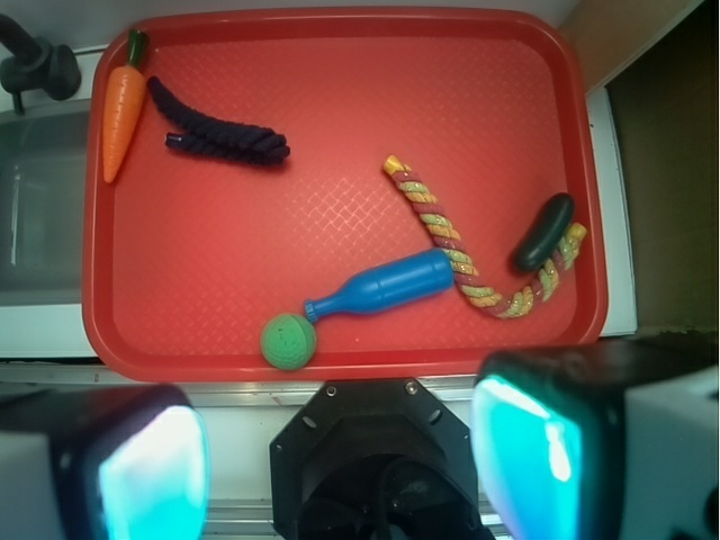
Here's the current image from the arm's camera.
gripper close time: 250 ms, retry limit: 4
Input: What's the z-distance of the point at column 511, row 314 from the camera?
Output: 0.277 m
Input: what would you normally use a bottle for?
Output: it's normally used for holding and pouring liquids.
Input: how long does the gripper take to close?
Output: 250 ms
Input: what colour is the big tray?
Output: the tray is red.
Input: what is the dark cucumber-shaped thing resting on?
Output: it's resting partly on the multicoloured twisted rope.
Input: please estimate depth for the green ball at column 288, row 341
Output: 0.257 m
